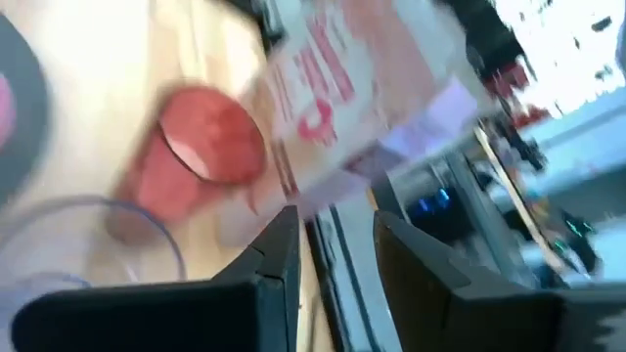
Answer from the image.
quick q: point x=198, y=194 farther from cam than point x=333, y=134?
No.
Find which of point x=329, y=147 and point x=513, y=214 lies farther from the camera.
Point x=513, y=214, it's more distant.
Tell me how far into the scene point x=396, y=141 sits, measured from the camera.
It's 25.3 cm away.
Taking 500 cm as the threshold, is point x=615, y=208 beyond it from the camera?
No.
So how far away from us is point x=335, y=275 in this picture?
Around 47.9 cm.
